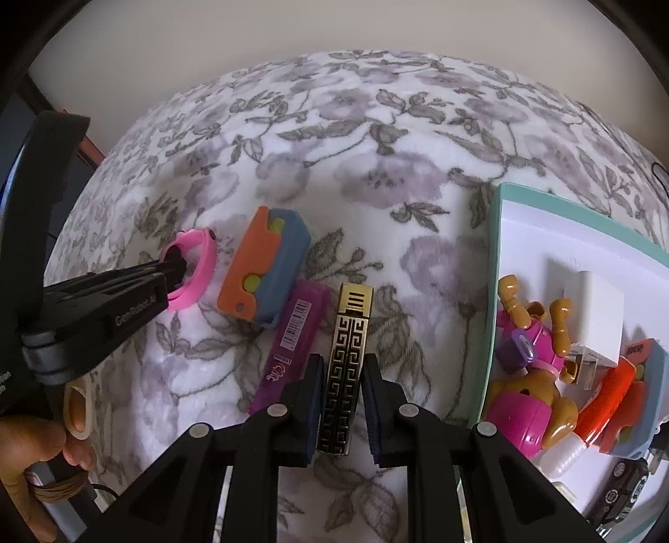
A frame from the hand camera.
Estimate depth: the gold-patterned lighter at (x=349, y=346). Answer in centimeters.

It's roughly 11 centimeters from the lens.

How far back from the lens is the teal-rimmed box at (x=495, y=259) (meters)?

The teal-rimmed box at (x=495, y=259) sits about 0.10 meters away.

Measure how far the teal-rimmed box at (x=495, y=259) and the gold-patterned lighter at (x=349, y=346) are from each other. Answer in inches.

3 inches or so.

